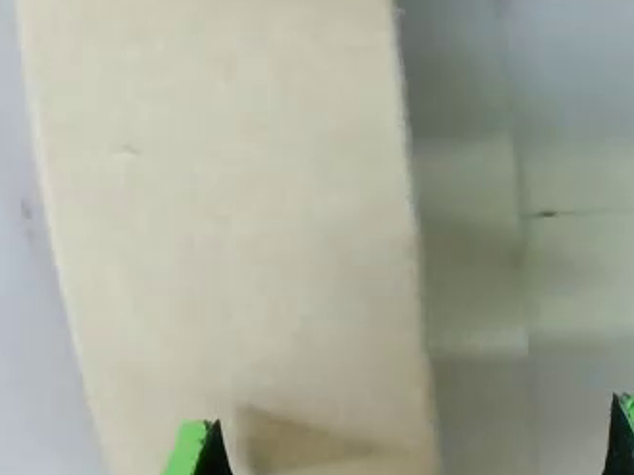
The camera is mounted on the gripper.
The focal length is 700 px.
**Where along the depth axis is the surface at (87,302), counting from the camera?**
18.9cm.

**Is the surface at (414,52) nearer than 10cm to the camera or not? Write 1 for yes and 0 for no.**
0

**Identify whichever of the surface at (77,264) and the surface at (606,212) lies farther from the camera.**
The surface at (606,212).

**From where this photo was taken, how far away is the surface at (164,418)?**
17.7cm.

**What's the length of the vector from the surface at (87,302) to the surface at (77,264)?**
1.1cm.

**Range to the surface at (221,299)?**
14.8cm.

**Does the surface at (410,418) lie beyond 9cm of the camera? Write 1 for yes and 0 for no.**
1

